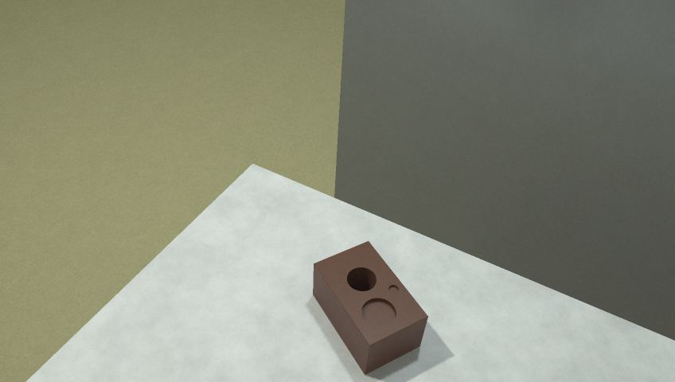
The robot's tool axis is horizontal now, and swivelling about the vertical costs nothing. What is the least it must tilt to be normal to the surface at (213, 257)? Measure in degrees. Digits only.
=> 90
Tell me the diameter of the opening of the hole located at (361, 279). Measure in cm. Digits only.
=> 3.7
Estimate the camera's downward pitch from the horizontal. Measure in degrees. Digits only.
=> 44
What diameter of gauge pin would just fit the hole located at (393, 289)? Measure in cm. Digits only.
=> 1.3
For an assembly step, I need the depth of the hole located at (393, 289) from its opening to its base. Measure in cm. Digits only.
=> 0.4
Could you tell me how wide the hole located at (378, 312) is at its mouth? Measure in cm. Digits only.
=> 4.1
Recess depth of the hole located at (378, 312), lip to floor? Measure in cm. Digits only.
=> 0.6
